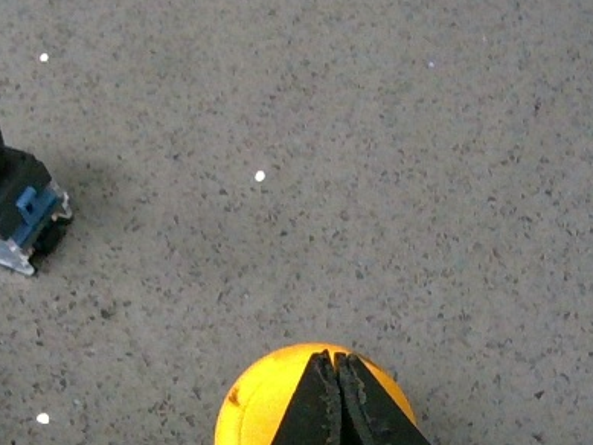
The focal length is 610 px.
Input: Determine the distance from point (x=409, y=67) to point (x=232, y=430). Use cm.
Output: I'd say 21.4 cm.
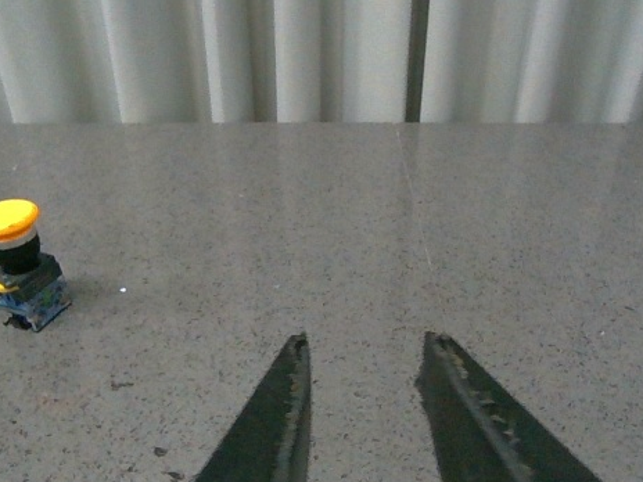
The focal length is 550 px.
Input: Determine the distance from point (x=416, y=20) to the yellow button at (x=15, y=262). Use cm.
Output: I'd say 52.5 cm.
